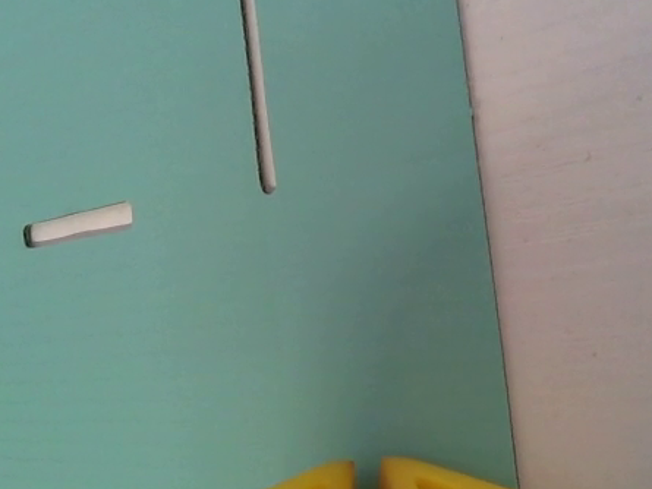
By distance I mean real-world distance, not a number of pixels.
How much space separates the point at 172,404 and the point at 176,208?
0.04m

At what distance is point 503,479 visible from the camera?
0.08m

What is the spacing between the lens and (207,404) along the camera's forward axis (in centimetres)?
10.2

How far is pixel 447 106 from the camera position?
0.267 feet

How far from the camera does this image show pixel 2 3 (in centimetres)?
13.3

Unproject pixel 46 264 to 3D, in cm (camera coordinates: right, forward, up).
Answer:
(-5.9, 12.4, -0.4)

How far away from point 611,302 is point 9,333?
12.4 cm

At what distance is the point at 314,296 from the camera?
0.301 ft

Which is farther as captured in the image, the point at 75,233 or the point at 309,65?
the point at 75,233

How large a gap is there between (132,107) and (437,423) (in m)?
0.08

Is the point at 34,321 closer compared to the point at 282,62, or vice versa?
the point at 282,62

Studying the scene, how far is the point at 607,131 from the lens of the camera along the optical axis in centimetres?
7.4

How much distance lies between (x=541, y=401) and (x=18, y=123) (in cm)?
12.0

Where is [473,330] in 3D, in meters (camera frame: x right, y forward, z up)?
(0.021, 0.079, -0.012)

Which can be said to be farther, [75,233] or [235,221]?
[75,233]

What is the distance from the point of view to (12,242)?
13.0 cm

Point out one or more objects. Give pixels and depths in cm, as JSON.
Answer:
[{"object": "card", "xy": [180, 327], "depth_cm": 10.5}]

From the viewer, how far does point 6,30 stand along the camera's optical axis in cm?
13.2
